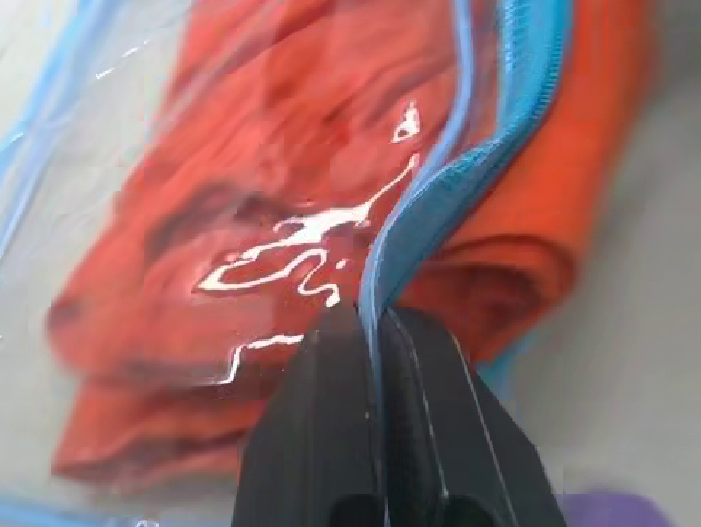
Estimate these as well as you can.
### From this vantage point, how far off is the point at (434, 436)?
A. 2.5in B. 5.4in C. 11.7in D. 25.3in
A. 2.5in

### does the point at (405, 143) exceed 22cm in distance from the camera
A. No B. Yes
A. No

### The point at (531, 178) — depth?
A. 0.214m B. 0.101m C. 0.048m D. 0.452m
B. 0.101m

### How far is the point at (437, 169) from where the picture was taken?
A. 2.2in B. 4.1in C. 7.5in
B. 4.1in

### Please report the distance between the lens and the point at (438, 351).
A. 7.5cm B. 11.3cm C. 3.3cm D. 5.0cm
A. 7.5cm

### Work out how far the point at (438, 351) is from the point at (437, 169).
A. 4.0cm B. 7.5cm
A. 4.0cm

